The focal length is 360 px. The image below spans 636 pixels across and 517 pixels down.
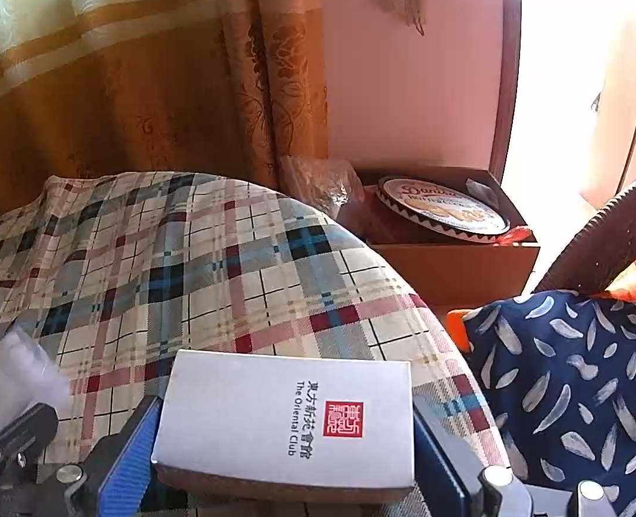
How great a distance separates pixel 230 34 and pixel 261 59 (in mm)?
59

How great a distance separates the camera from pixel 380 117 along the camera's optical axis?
0.691 m

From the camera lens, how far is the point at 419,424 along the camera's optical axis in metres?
0.091

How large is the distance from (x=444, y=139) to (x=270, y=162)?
1.460 feet

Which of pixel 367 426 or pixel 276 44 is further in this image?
pixel 276 44

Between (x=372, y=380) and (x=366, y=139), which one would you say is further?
(x=366, y=139)

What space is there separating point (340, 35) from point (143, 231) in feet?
1.783

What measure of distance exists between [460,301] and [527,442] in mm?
443

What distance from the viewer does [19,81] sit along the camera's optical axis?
35.1 centimetres

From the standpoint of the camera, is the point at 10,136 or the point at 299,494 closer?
the point at 299,494

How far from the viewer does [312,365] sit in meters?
0.106

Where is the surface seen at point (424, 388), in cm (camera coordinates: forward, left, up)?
(12.7, -4.1, -4.8)

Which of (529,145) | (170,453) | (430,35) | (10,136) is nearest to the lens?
(170,453)

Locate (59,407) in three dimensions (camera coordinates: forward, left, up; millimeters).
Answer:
(131, 124, -69)

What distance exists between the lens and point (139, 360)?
152 millimetres

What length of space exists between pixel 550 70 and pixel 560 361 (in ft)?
3.087

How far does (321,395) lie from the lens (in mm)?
98

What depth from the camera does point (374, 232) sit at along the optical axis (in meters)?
0.583

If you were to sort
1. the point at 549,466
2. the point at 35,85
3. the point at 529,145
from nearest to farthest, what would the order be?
1. the point at 549,466
2. the point at 35,85
3. the point at 529,145

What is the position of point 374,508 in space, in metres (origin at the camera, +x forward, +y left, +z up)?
(0.095, -0.020, -0.079)

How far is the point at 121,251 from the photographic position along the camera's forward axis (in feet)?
0.701

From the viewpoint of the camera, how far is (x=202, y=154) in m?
0.562

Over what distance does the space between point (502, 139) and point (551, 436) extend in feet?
2.705
